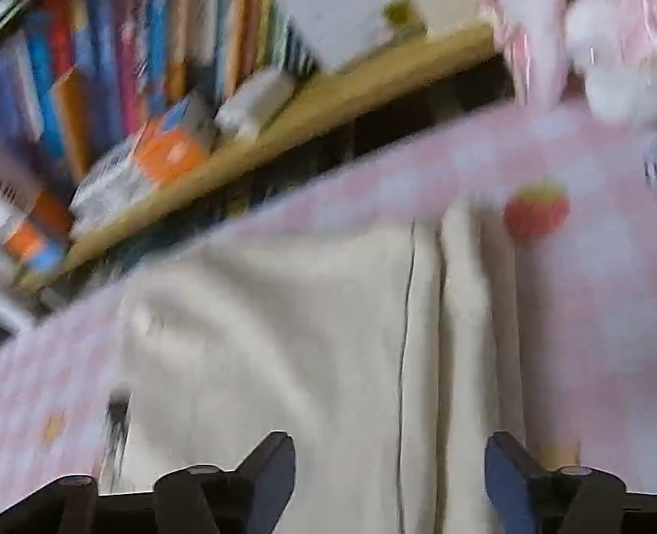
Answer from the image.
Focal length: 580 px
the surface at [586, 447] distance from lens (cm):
19
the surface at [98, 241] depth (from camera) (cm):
52
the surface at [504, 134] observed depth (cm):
34
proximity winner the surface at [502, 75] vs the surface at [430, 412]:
surface at [430, 412]
